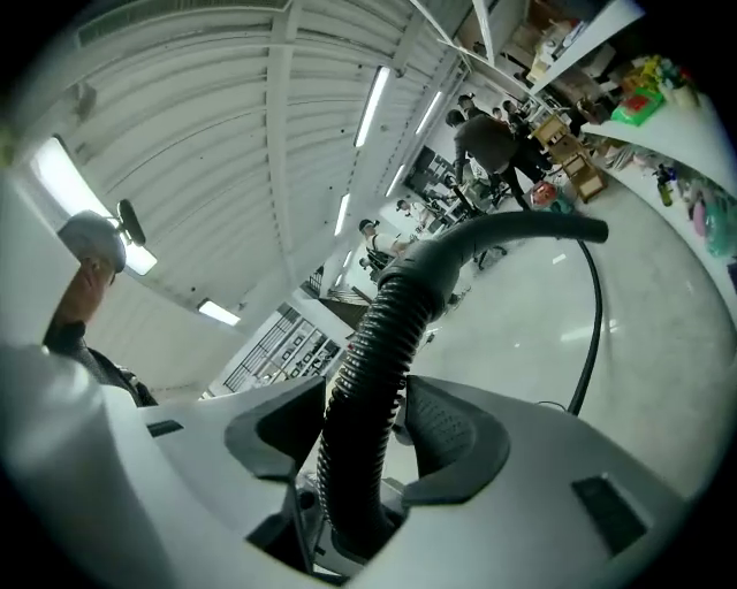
Query: Depth estimate for the spot at pixel 461,176, please. Round it.
Result: 170 cm
Query: Report the point-to-point distance between the spot at pixel 261,231 and the spot at pixel 461,176. Round it.
Result: 294 cm
Query: distance camera the spot at pixel 253,205
Round it.
Result: 201 cm
Query: Depth of the spot at pixel 261,231 from the viewer? Round it.
Result: 250 cm
